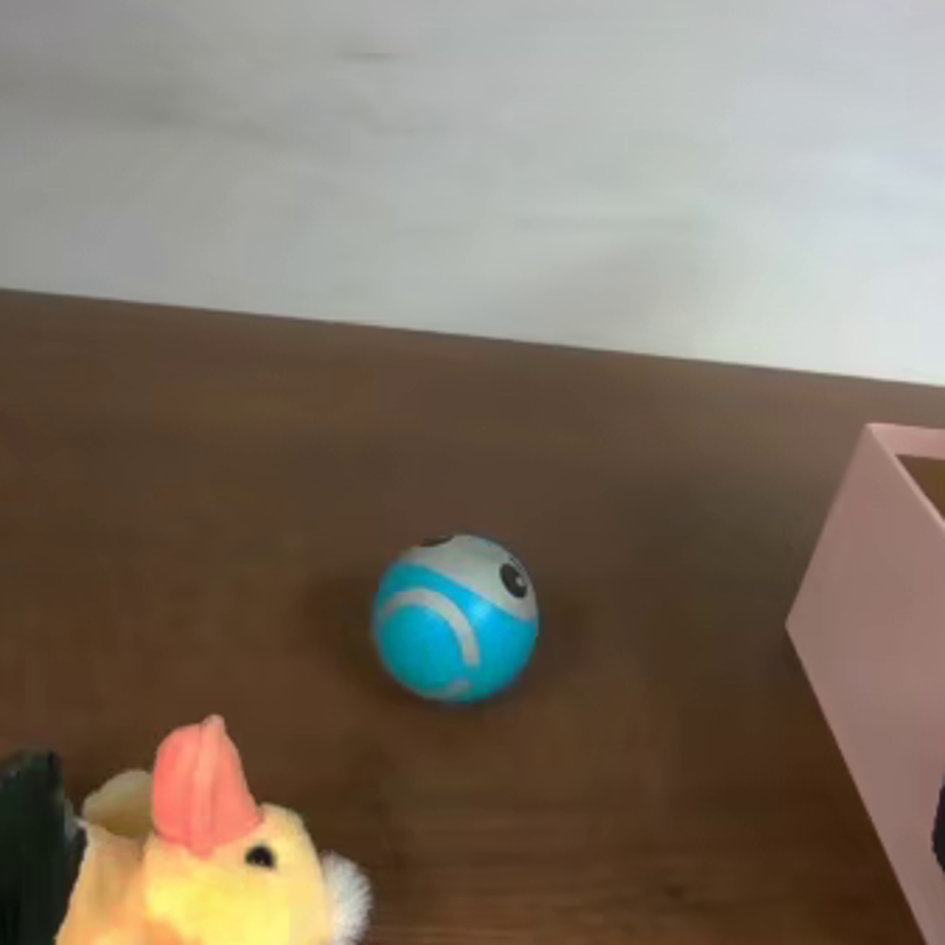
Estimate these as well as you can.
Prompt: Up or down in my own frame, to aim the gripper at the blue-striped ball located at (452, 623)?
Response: In the gripper's own frame, the vertical direction toward the blue-striped ball located at (452, 623) is down.

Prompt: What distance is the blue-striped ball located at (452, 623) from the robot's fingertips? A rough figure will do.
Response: From the fingertips, the distance to the blue-striped ball located at (452, 623) comes to 0.20 m.

